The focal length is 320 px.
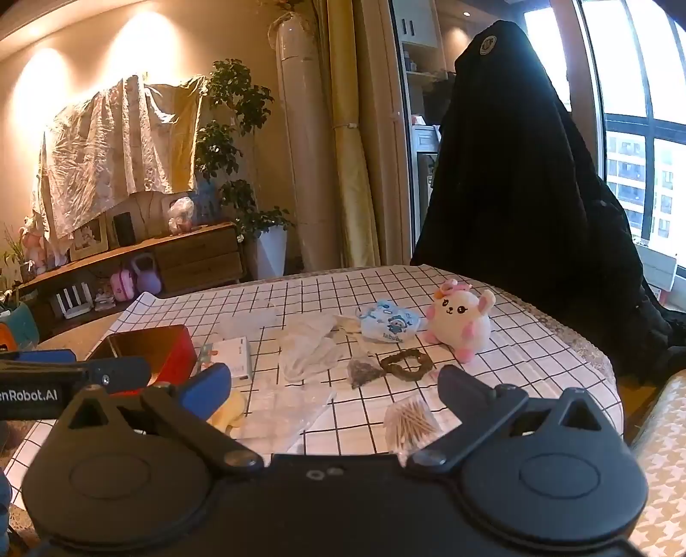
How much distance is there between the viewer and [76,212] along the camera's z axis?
59.29 inches

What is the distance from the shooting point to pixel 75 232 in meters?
1.59

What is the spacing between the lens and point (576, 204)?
55.1 cm

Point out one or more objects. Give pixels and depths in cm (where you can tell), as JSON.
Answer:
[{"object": "pink-and-white plush bunny", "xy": [461, 321], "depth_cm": 42.3}, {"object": "open red tin", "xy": [150, 351], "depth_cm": 51.7}, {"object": "blue-and-white pouch", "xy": [388, 321], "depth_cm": 53.2}, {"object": "dark scrunchie", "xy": [405, 364], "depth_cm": 45.2}, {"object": "yellow duck toy", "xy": [230, 411]}]

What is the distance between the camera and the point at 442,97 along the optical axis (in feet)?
6.71

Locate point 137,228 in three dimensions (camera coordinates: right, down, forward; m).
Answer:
(-1.351, -0.433, 1.833)

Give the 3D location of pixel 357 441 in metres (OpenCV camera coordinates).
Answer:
(0.023, 0.166, 0.329)

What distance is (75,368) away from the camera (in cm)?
10.7

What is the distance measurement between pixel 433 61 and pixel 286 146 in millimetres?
1381

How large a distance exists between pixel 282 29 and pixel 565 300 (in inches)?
79.42

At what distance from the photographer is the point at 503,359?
424 mm

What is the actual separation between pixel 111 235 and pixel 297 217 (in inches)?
50.89

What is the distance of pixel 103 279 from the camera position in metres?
1.64

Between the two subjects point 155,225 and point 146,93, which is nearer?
point 146,93

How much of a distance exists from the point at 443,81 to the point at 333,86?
1.11 metres

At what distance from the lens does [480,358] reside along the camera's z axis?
1.436ft

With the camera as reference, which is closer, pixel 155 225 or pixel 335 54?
pixel 335 54

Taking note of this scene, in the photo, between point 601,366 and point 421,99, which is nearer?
point 601,366
